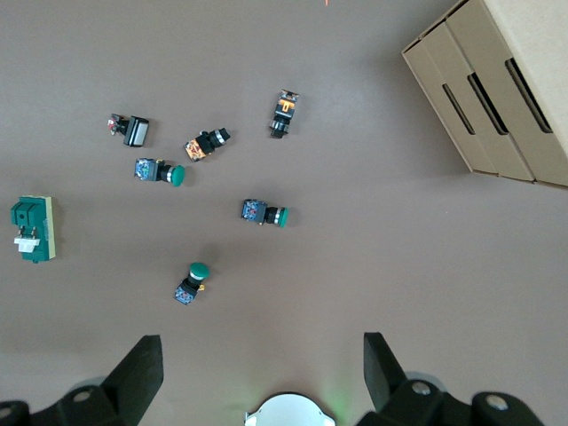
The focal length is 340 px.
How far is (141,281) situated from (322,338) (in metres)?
0.38

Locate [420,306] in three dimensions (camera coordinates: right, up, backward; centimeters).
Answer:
(26.1, -18.0, -66.6)

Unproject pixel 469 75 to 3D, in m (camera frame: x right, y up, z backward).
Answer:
(0.229, 0.173, -0.424)

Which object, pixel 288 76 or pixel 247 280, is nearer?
pixel 288 76

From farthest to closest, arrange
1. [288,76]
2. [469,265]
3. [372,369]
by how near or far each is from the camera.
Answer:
[469,265]
[288,76]
[372,369]

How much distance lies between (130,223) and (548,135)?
648 millimetres

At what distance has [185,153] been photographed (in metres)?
0.61

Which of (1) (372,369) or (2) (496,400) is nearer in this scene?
(2) (496,400)

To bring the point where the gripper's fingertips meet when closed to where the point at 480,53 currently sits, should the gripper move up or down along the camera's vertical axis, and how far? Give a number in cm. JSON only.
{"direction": "up", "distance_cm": 23.8}

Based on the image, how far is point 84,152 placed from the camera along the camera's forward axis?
620mm

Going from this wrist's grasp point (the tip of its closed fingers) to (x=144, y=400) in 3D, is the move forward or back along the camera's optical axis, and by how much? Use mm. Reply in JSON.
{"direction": "back", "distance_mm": 33}

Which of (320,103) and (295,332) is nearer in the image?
(320,103)

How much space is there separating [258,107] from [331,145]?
142 mm

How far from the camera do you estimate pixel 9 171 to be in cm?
63.1

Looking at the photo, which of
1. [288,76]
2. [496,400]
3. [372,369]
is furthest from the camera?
[288,76]

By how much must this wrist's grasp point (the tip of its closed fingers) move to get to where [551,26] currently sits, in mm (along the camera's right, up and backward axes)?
(264, 240, -162)

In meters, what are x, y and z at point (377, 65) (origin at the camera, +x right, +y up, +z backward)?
(0.154, 0.250, -0.573)

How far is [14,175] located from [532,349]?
105.4cm

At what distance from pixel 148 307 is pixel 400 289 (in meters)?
0.50

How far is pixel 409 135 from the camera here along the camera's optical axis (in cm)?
59.7

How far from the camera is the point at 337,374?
70.3cm

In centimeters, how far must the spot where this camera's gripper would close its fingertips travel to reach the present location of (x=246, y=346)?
57.6

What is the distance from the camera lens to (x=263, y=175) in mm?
620

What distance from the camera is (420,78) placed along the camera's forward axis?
0.57m

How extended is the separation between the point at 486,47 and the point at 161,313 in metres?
0.68

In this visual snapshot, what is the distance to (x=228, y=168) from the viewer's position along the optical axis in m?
0.62

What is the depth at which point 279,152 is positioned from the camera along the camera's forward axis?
0.61 meters
